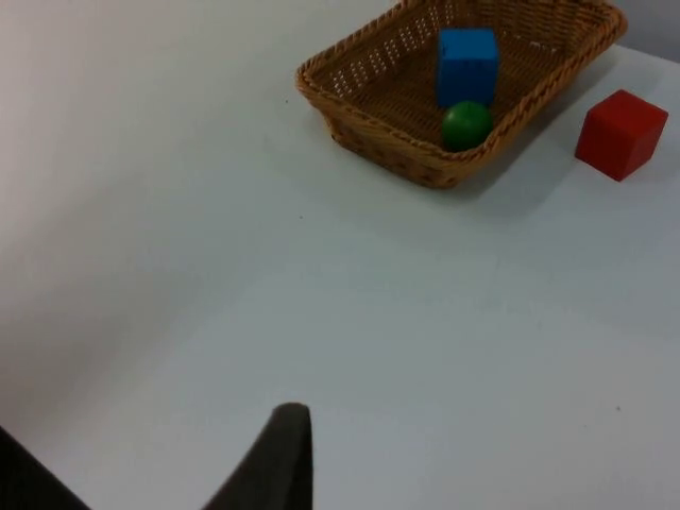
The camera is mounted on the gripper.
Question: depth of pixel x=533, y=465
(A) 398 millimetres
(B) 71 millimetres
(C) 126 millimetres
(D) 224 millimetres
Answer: A

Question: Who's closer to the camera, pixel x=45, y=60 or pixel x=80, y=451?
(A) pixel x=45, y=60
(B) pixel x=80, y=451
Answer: B

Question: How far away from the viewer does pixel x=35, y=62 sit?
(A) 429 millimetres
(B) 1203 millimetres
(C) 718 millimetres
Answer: C

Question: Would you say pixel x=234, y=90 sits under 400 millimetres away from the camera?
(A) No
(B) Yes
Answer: A

